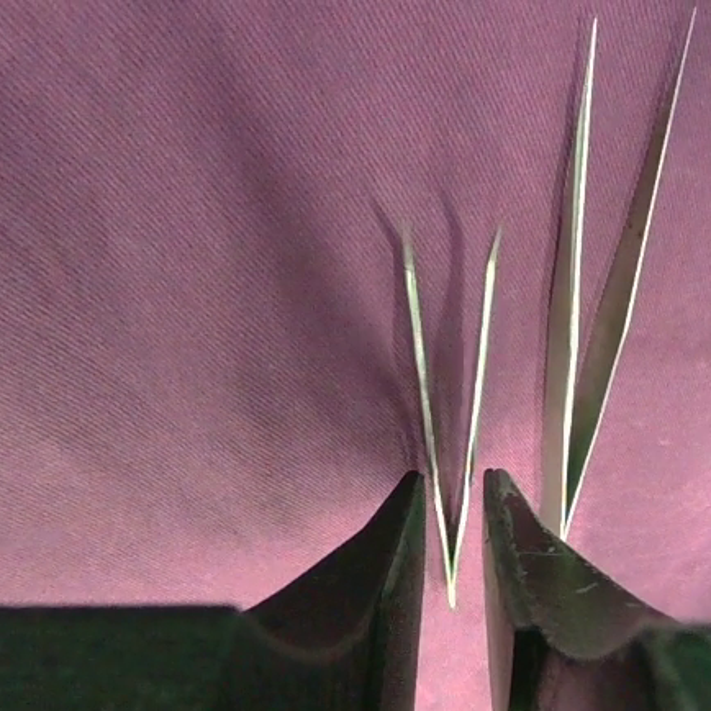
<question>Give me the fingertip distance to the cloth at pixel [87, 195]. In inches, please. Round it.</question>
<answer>3</answer>
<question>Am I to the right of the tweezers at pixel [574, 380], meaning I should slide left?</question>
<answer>Nope.</answer>
